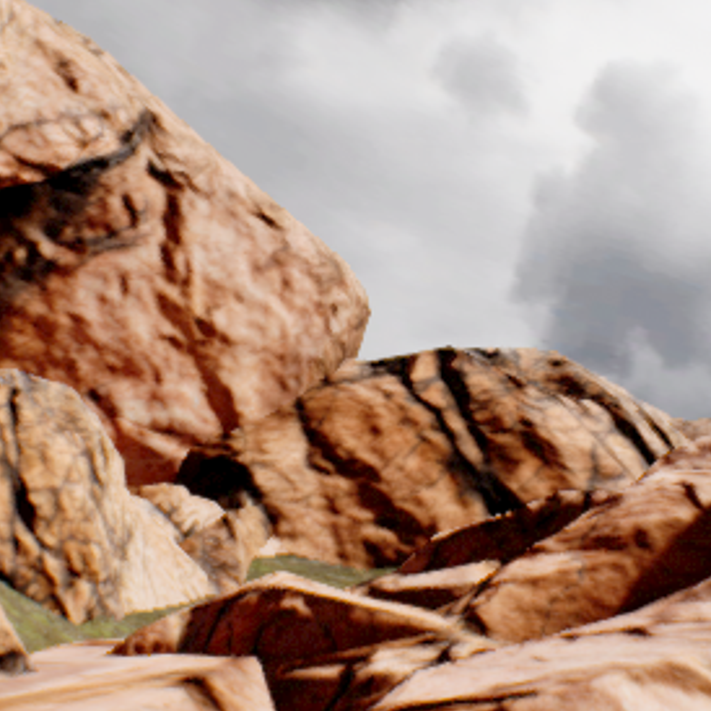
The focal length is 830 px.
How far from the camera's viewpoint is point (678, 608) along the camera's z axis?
1090cm

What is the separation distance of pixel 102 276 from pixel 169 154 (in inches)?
254

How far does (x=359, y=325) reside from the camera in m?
43.9

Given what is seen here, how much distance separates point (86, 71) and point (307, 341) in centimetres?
1524

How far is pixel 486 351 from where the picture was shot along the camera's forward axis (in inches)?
1891

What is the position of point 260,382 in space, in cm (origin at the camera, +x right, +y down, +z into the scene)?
(-401, 96, 3768)

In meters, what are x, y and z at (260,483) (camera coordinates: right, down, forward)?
(-3.54, 4.76, 34.12)

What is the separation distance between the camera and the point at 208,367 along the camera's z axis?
3633cm

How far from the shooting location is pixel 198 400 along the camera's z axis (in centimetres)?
3590

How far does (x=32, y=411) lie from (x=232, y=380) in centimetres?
1506

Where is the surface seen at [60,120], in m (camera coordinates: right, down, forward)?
(-11.27, -9.21, 32.36)

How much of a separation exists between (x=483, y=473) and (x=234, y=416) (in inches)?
424

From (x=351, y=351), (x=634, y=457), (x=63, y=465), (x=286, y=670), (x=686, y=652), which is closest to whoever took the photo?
(x=686, y=652)

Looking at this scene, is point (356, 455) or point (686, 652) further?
point (356, 455)

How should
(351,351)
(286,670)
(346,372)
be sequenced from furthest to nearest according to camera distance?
(351,351), (346,372), (286,670)

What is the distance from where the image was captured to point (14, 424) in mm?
21590

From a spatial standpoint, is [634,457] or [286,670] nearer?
[286,670]

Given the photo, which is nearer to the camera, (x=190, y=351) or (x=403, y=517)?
(x=403, y=517)

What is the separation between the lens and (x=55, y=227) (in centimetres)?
3368

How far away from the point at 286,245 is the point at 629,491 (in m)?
26.5

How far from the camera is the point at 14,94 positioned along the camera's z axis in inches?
1206

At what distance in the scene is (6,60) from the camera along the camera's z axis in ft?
102

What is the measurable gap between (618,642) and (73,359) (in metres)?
27.7
